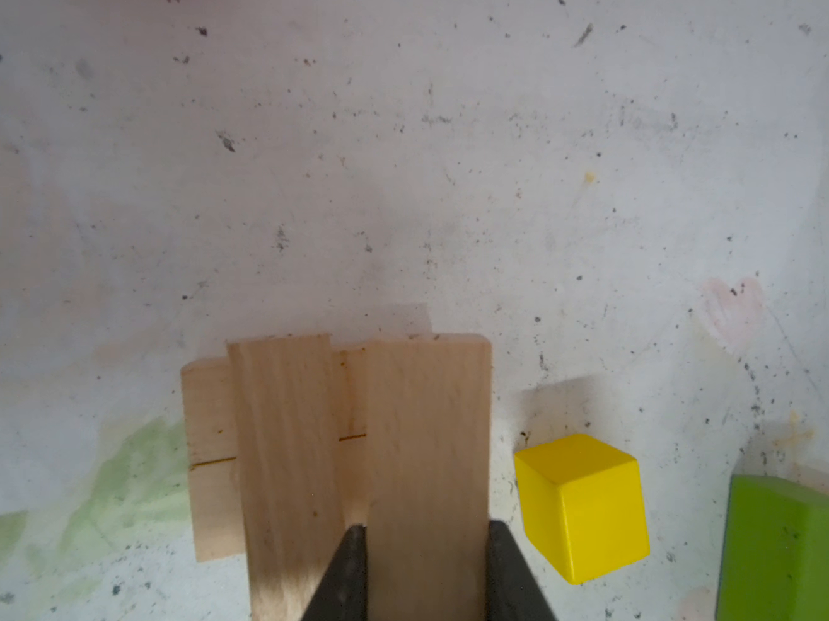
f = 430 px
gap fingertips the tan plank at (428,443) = 2.8 centimetres
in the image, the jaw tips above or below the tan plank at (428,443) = below
